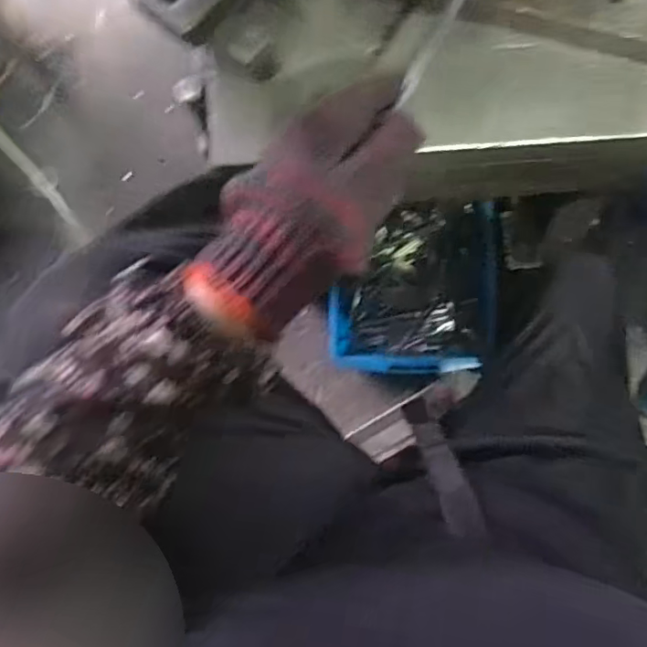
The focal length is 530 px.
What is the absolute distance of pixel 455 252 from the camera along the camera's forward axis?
1.092 m

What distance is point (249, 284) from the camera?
24.9 cm

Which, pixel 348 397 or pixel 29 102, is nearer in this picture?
pixel 348 397

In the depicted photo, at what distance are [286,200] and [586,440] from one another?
37.0cm

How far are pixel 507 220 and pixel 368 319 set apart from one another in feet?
1.145

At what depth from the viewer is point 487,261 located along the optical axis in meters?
0.990

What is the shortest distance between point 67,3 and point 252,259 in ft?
4.683

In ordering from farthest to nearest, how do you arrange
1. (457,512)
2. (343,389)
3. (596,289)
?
(343,389) → (596,289) → (457,512)

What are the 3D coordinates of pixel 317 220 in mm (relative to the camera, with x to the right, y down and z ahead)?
(-2, -48, 244)

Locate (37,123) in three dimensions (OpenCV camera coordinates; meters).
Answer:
(-0.643, -0.463, 1.260)

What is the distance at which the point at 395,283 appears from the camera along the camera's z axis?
1.091 m

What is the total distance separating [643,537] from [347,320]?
729 millimetres

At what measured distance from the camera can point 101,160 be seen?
54.85 inches

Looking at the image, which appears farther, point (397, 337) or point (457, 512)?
point (397, 337)

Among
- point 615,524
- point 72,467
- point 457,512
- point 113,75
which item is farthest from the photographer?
point 113,75

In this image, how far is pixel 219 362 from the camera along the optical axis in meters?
0.256

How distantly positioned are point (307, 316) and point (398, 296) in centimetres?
21.7

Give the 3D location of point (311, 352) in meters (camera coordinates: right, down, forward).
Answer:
(-0.020, 0.058, 1.208)

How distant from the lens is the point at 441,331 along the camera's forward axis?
1.069 meters

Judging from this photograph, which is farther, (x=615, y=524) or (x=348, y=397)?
(x=348, y=397)

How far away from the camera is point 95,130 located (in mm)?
1356

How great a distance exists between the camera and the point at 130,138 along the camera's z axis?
56.10 inches

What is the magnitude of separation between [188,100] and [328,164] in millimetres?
258
